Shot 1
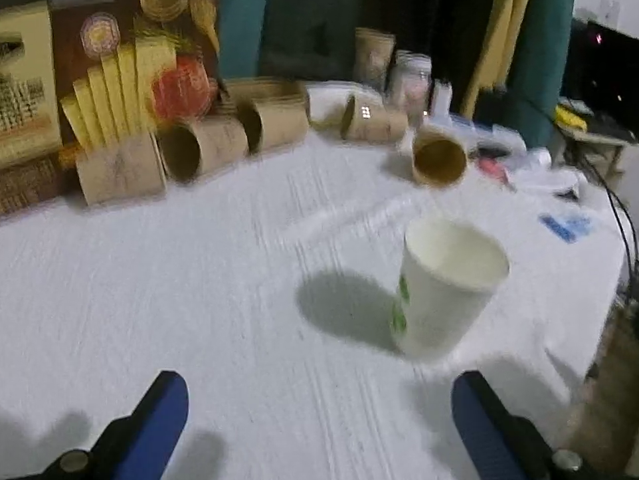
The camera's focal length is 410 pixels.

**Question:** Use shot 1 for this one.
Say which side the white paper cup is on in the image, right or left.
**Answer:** right

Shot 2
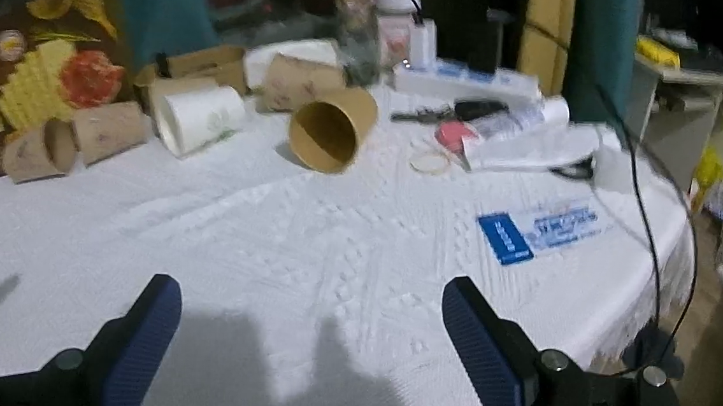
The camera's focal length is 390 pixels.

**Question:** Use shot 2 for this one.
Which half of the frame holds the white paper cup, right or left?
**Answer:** left

